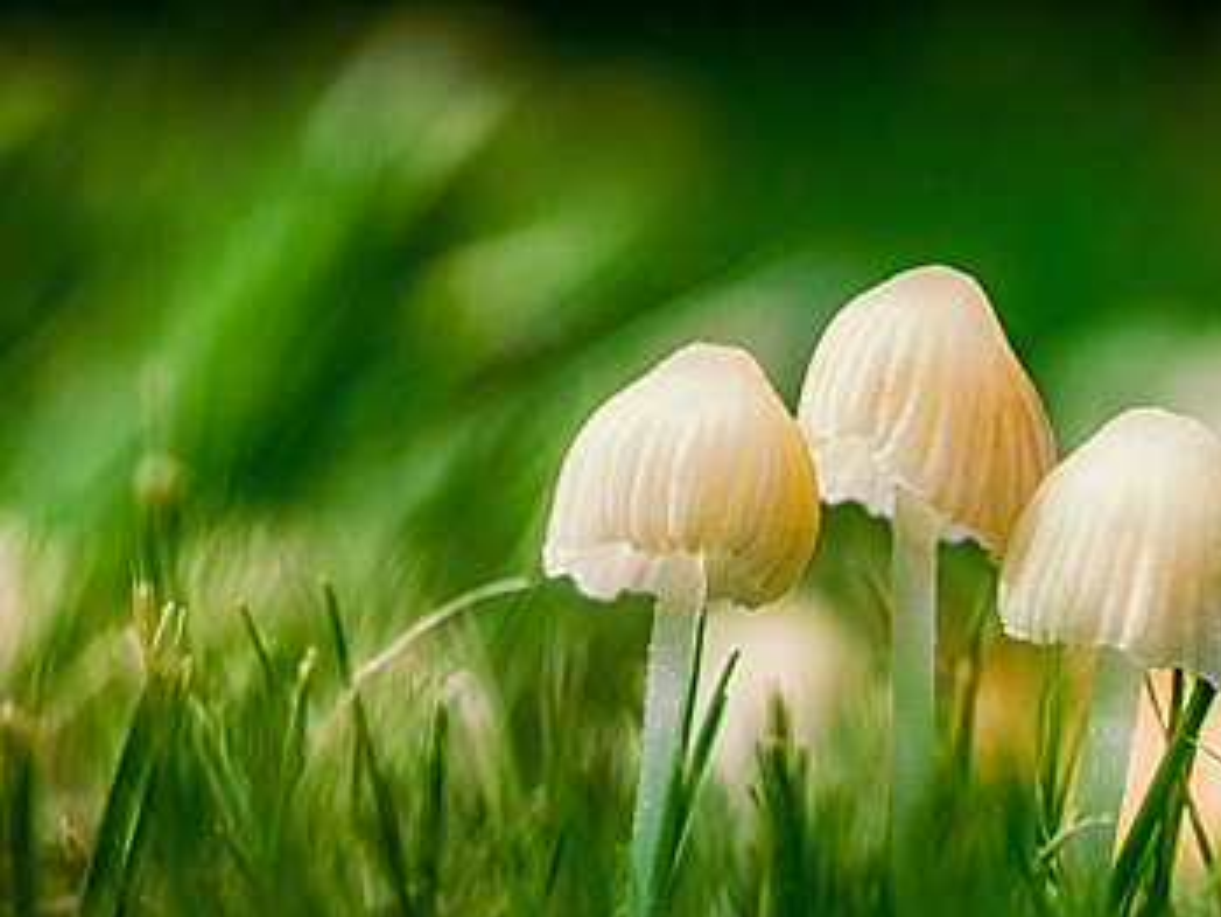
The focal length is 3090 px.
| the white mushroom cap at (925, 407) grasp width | 1.6 centimetres |
